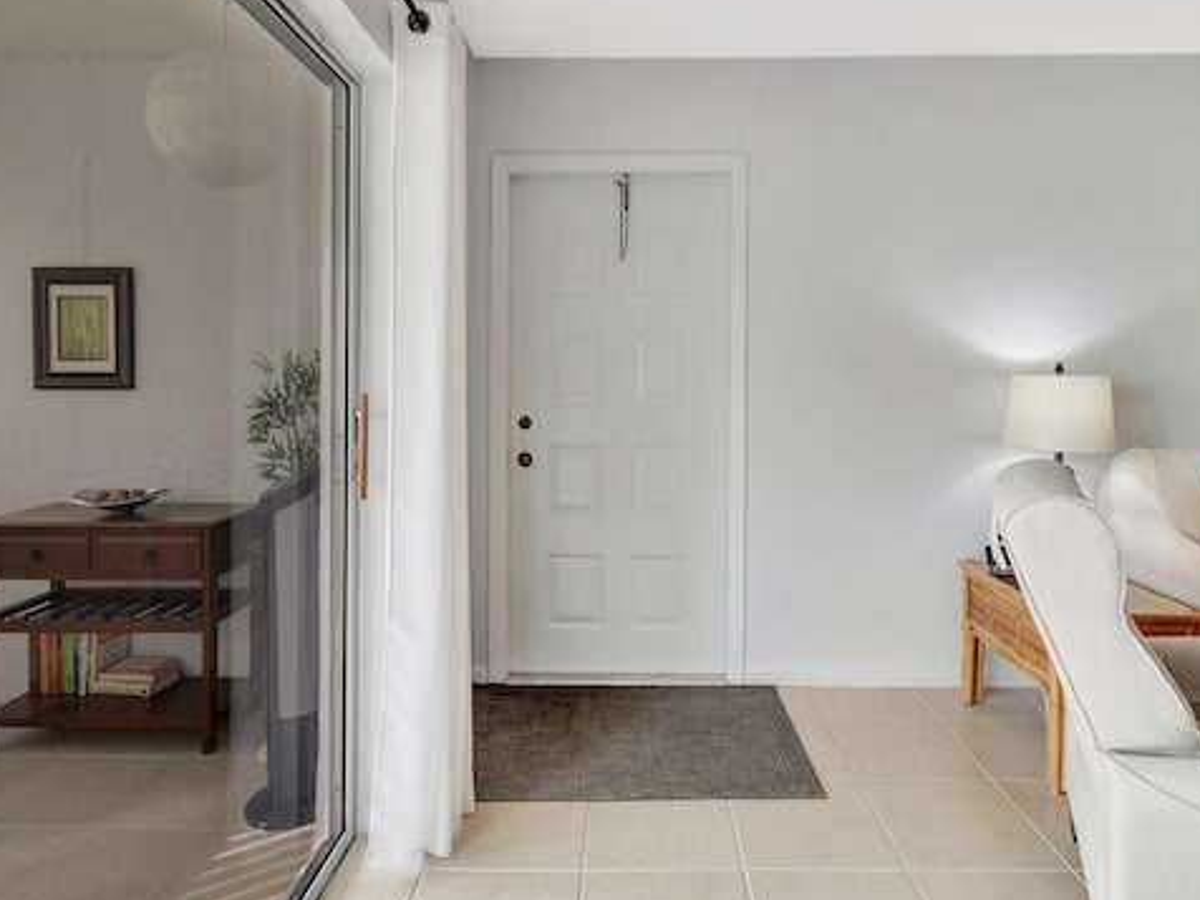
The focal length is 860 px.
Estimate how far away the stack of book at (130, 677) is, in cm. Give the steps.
Opposite edges: (95, 677), (182, 677)
Real size ~ 13.2 cm
Size in pixels = 182 - 95 = 87 px
Distance = focal length * real size / size in pixels = 860 * 13.2 / 87 = 130.5 cm
